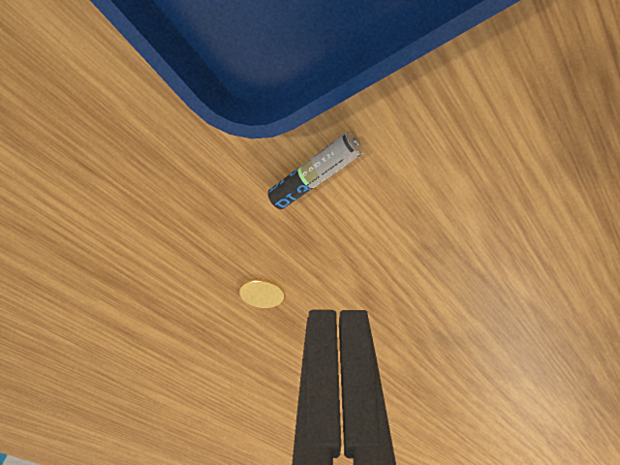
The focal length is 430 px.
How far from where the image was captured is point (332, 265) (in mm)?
222

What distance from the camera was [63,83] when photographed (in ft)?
0.520

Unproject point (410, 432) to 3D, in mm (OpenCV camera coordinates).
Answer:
(88, 175, 374)

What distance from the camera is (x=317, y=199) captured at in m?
0.191

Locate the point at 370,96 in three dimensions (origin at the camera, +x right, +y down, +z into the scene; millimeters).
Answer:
(22, -49, 155)

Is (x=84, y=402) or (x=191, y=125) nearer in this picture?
(x=191, y=125)

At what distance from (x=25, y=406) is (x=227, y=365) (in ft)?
0.719

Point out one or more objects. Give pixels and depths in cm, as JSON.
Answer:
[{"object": "battery", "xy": [316, 170], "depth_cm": 16.7}, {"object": "coin", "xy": [262, 293], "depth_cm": 23.9}]

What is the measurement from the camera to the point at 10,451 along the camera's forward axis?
0.482 meters

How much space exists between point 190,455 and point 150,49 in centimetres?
44.5

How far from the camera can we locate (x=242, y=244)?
21.5cm

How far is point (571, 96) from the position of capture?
0.150 m

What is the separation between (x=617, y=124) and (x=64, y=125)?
0.212 metres

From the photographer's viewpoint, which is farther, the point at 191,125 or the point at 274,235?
the point at 274,235

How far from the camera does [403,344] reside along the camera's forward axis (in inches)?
10.72

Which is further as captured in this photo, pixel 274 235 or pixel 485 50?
pixel 274 235

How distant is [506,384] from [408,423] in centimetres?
9.8

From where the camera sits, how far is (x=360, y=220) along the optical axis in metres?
0.198
